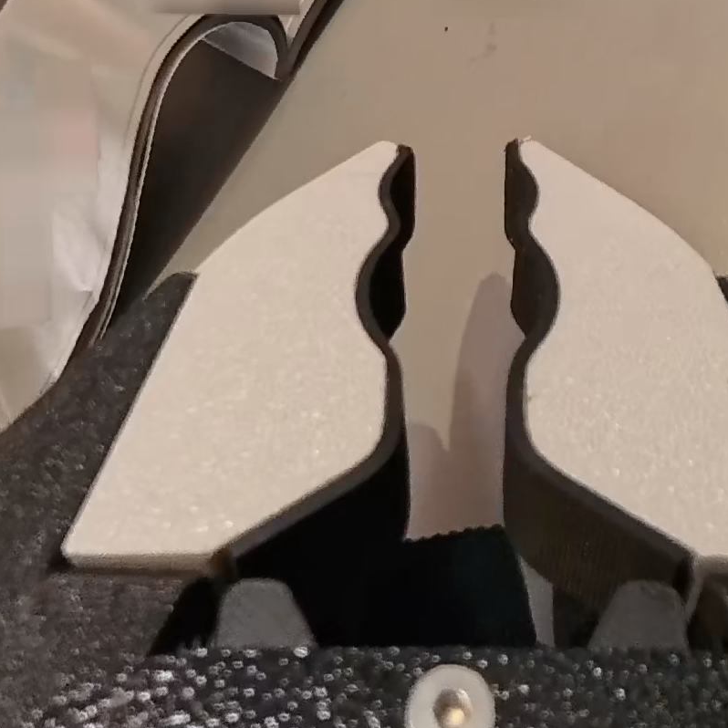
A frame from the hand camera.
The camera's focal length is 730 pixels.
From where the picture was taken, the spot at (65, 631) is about 6.6 cm away.
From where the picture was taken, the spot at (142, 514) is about 7.3 cm away.
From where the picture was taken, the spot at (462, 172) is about 18.1 cm away.
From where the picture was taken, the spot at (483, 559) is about 15.3 cm away.
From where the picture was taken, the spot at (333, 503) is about 7.2 cm away.
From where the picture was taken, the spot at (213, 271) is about 9.7 cm away.
